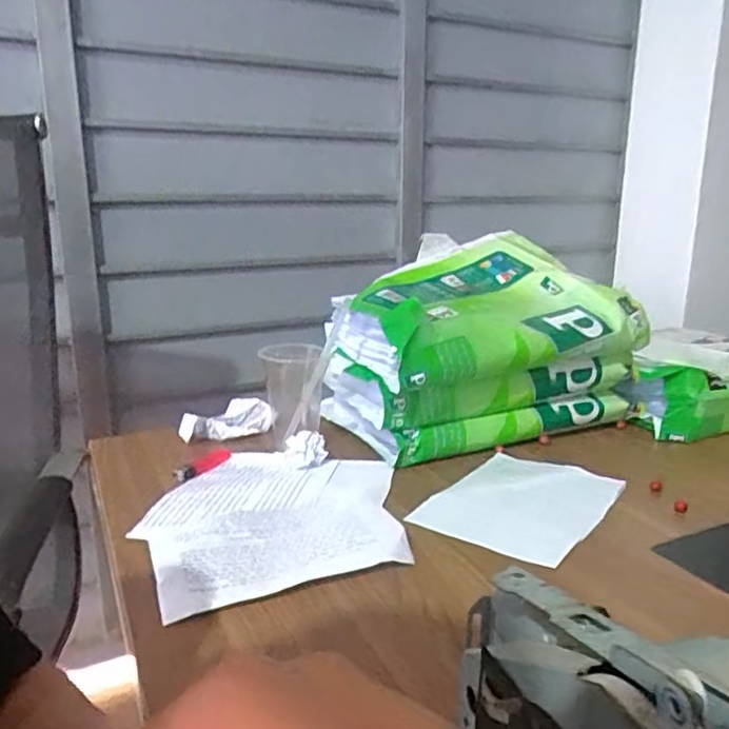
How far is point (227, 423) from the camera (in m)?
0.807
